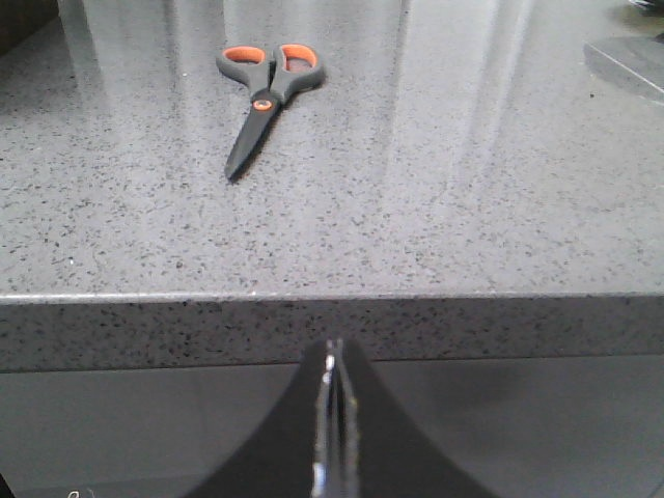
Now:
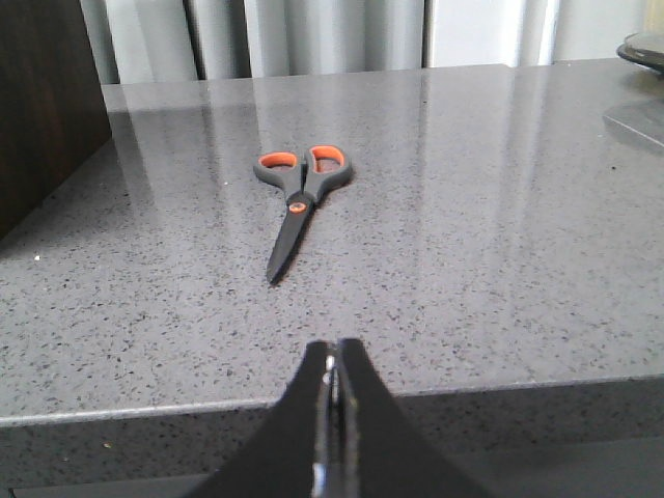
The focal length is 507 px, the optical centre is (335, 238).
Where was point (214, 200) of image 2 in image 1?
[170, 91]
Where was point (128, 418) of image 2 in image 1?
[65, 304]
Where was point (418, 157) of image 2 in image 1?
[395, 67]
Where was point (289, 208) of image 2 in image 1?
[254, 104]
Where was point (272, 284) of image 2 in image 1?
[230, 181]
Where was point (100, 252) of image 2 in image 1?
[40, 134]
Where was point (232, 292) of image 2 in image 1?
[187, 185]
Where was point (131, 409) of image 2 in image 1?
[68, 294]
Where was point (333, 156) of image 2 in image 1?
[305, 56]
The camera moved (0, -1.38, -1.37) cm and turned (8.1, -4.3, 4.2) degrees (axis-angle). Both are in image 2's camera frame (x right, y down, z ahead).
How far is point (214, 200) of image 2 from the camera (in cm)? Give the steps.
Match in image 1: (170, 91)
Lens distortion: small
Without the rotation = (170, 91) rotated by (-8.1, 4.3, -4.2) degrees = (208, 179)
Shift in y = 179 − 200 = -21 px
Pixels from centre = 179 − 238 = -59 px
Depth = (focal length × move down − pixels from centre × move ahead) ÷ shift = (507 × (-1.38) − (-59) × (-1.37)) ÷ (-21) = (-699.66 − 80.83) ÷ (-21) = -780.49 ÷ (-21) = 37.2 cm
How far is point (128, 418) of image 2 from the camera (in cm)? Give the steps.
Match in image 1: (65, 304)
Lens distortion: small
Without the rotation = (65, 304) rotated by (-8.1, 4.3, -4.2) degrees = (113, 393)
Shift in y = 393 − 418 = -25 px
Pixels from centre = 393 − 238 = 155 px
Depth = (focal length × move down − pixels from centre × move ahead) ÷ shift = (507 × (-1.38) − 155 × (-1.37)) ÷ (-25) = (-699.66 − (-212.35)) ÷ (-25) = -487.31 ÷ (-25) = 19.5 cm
